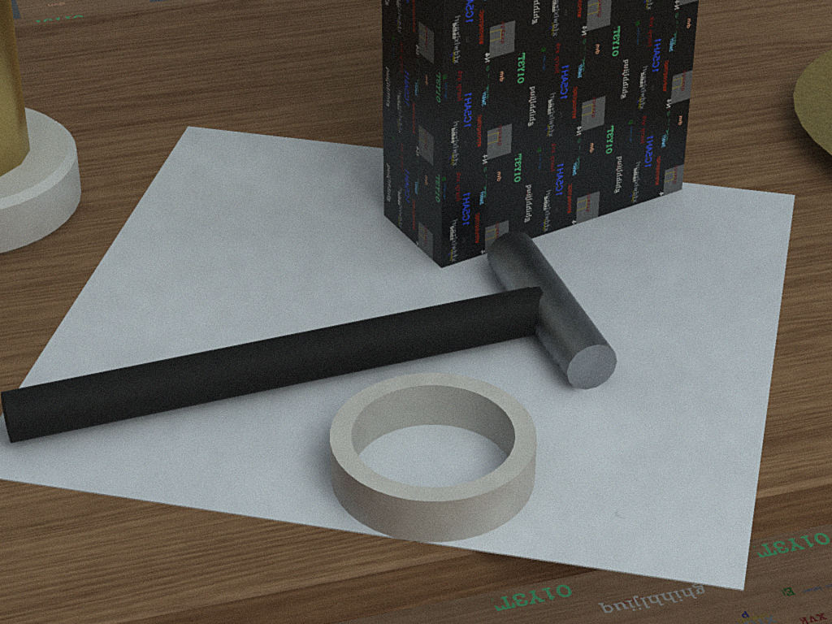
Find the depth of the surface at (442, 85).
1012 mm.
How far away from the viewer does the hammer seen at (333, 352) sit?
978 mm.
please estimate depth for the surface at (358, 400)
940 mm.
Is the surface at (707, 359) more distant from the camera than 400 mm?
Yep.
What depth would a depth sensor at the camera report for the surface at (535, 103)?
1050 mm.
